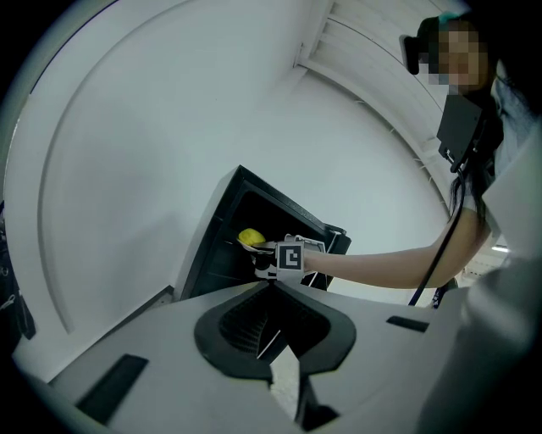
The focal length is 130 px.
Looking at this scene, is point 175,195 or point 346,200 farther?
point 346,200

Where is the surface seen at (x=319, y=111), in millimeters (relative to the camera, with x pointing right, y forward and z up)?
(504, 1071, 1111)

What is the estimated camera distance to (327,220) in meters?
1.074

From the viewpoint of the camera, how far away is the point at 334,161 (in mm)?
1077

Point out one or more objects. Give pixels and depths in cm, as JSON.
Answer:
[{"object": "fridge", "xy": [221, 253], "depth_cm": 54.3}, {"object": "corn", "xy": [251, 236], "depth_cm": 37.4}]

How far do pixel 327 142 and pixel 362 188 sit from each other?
0.573 meters

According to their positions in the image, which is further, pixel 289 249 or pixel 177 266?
pixel 177 266

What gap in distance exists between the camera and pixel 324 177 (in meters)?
1.062

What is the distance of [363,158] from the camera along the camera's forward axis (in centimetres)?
113.3

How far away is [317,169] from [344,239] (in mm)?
833

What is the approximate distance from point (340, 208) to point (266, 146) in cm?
84.8

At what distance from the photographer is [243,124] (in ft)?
2.849

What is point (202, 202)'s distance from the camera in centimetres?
79.8

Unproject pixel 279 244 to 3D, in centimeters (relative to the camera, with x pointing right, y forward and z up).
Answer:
(1.5, 25.8, -5.6)

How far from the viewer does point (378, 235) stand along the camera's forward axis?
1172 mm

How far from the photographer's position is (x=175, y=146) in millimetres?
644

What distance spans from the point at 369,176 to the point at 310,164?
71.9cm

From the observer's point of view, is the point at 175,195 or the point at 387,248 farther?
the point at 387,248
